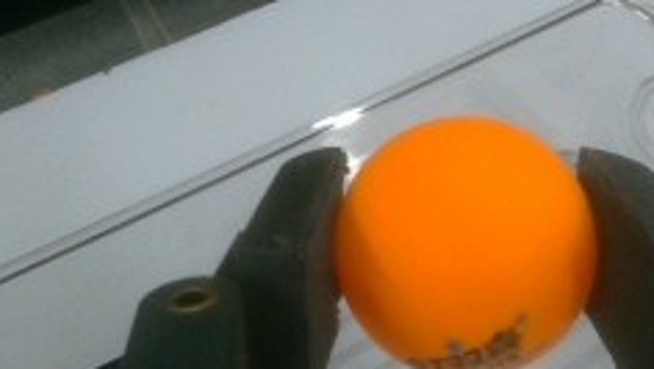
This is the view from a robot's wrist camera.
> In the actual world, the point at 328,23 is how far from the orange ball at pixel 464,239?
Roughly 22.5 cm.
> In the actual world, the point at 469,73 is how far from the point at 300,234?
Roughly 10.5 cm.
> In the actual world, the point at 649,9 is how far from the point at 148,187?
Roughly 18.7 cm.
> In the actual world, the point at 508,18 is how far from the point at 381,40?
Roughly 6.1 cm.
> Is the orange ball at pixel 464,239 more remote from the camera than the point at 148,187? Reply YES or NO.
NO.
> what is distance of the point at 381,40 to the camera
Roughly 27.4 cm.
